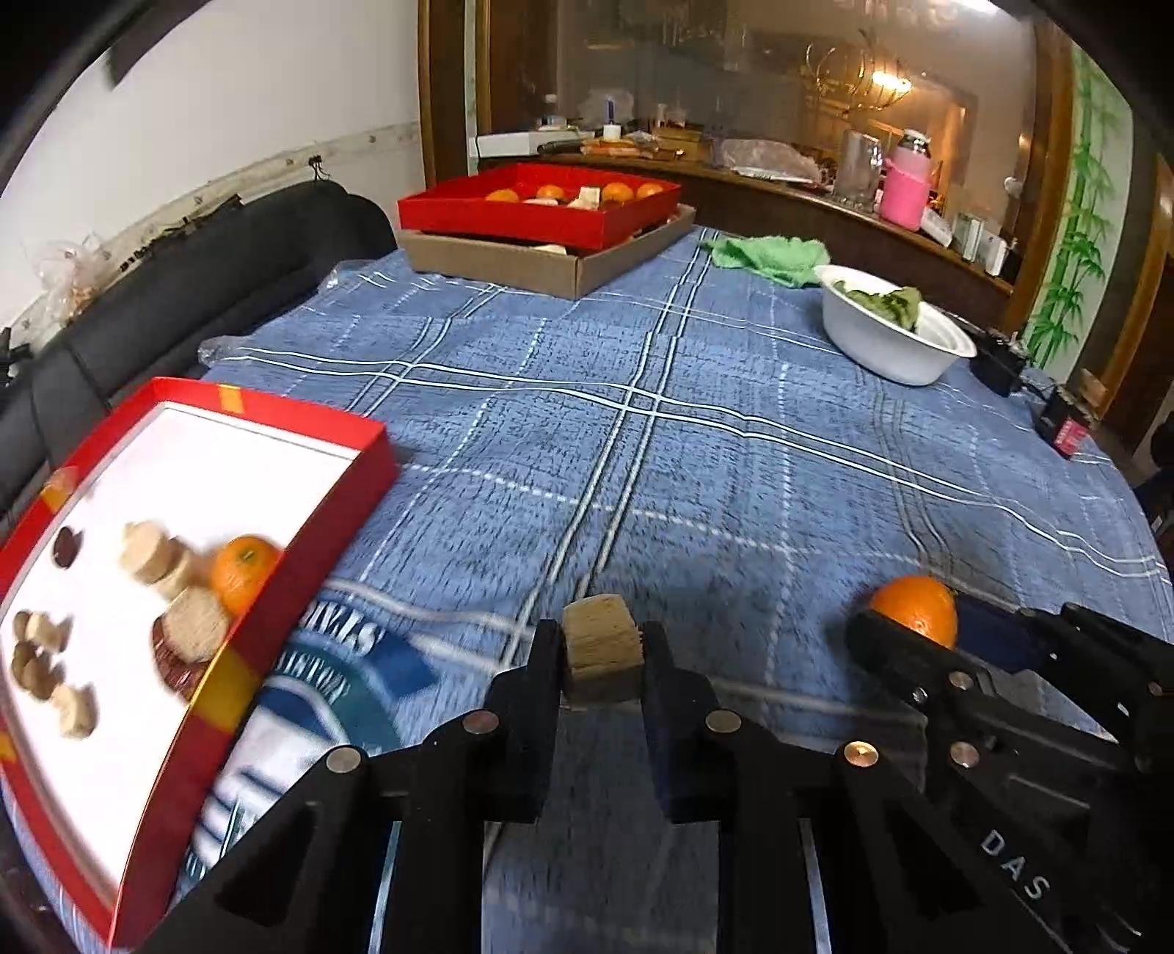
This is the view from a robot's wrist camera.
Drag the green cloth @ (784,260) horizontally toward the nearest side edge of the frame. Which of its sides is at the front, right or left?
Right.
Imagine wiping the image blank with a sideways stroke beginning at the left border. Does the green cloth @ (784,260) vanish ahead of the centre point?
No.
